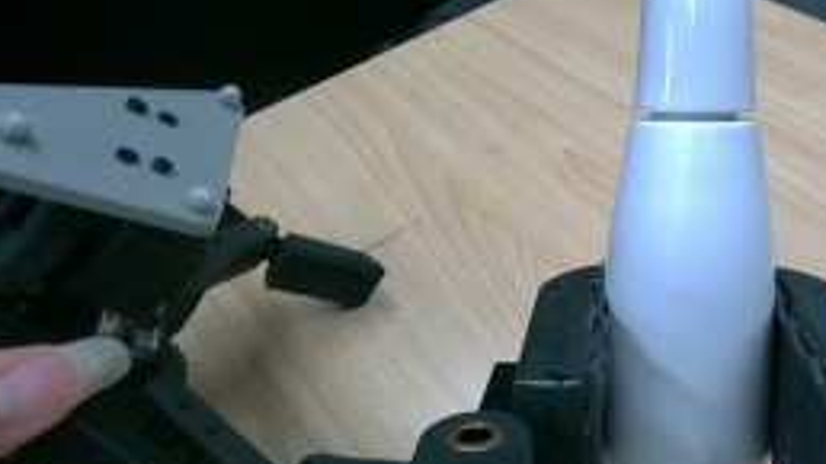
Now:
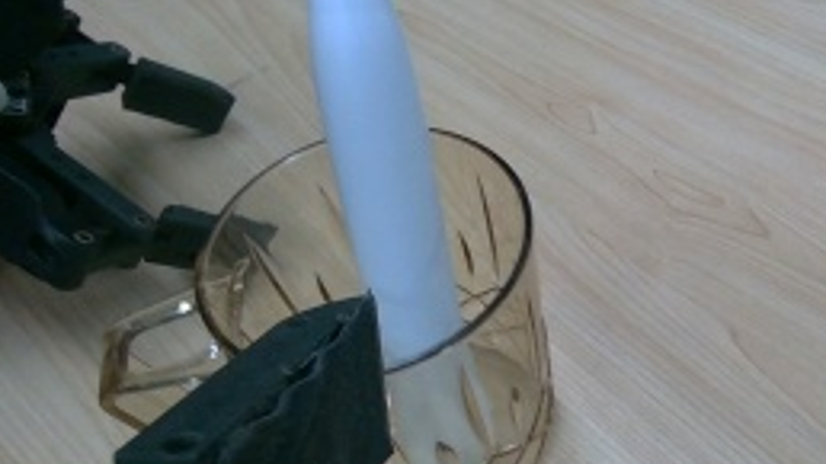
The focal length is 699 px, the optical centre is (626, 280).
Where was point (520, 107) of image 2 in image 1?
hidden
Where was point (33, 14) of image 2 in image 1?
[174, 251]
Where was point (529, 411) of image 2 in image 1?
out of view
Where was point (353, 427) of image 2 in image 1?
on the gripper
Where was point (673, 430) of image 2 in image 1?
out of view
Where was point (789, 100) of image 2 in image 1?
out of view
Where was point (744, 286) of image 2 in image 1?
out of view
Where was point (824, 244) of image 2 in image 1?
out of view
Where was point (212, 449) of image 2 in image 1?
on the gripper
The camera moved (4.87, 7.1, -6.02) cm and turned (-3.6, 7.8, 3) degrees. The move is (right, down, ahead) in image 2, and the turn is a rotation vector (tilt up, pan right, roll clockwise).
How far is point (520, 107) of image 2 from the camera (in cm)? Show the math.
Same point in image 1: hidden, so can't triangulate
Estimated depth ≈ 34.5 cm
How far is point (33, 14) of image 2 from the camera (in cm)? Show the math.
Same point in image 1: (174, 251)
Lens distortion: small
Corrected for the turn = (174, 251) rotated by (3.6, -7.8, -3) degrees = (21, 230)
Disparity in y = 230 − 14 = 216 px
Pixels from centre = 230 − 280 = -50 px
Depth = (focal length × move down − pixels from centre × move ahead) / disparity = (699 × 7.1 − (-50) × (-6.02)) / 216 = (4962.9 − 301) / 216 = 4661.9 / 216 = 21.6 cm
